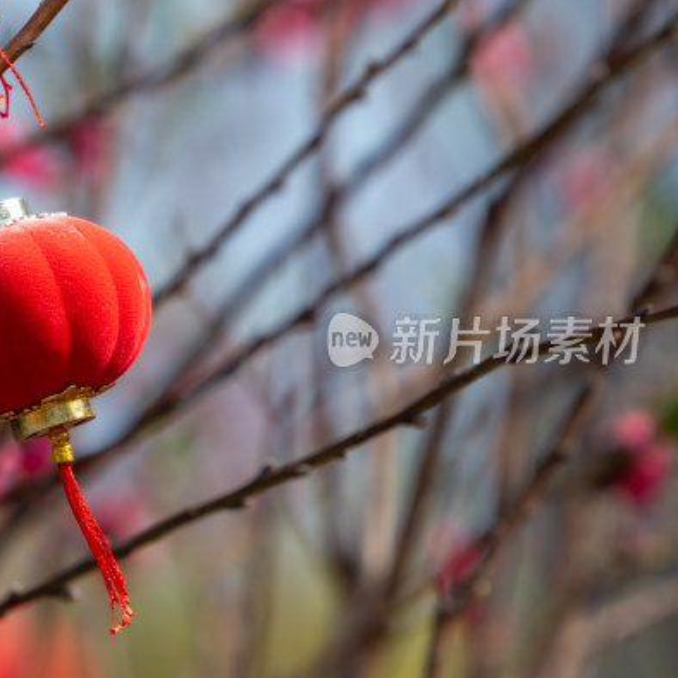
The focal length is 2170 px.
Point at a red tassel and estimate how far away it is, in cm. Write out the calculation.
Pixel: (93, 534)
Endpoints: (54, 434), (126, 623)
Apparent size = sqrt((126 - 54)^2 + (623 - 434)^2) = 202 px
Real size: about 4.0 cm
Distance = focal length * real size / apparent size = 2170 * 4.0 / 202 = 43.0 cm
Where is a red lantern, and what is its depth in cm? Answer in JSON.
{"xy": [26, 334], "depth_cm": 40.0}
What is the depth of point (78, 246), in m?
0.41
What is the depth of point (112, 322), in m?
0.41
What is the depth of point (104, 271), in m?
0.41
